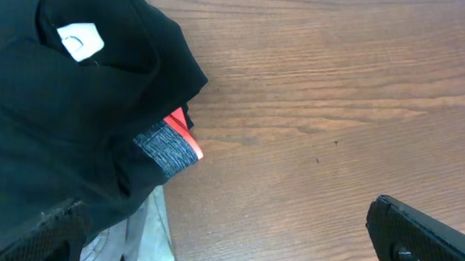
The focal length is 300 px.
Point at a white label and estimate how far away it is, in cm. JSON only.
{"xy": [82, 41], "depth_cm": 24.3}
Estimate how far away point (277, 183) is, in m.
0.366
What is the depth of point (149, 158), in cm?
27.6
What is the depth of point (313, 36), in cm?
45.1
